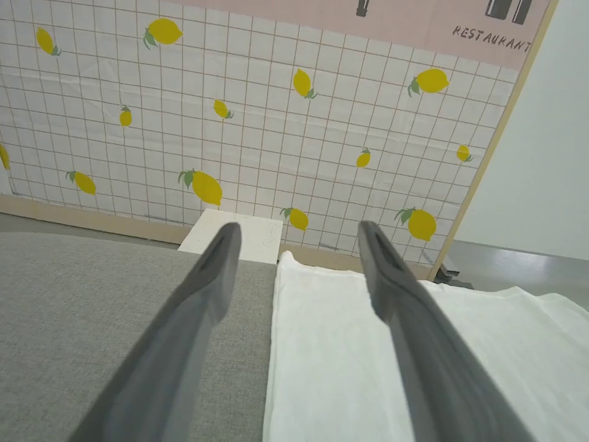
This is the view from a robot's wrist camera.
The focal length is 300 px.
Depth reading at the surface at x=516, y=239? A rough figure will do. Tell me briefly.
Its depth is about 107 cm.
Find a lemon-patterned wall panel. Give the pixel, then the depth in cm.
x=264, y=122, 72 cm
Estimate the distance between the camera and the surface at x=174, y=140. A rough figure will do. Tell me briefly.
It's about 75 cm away.
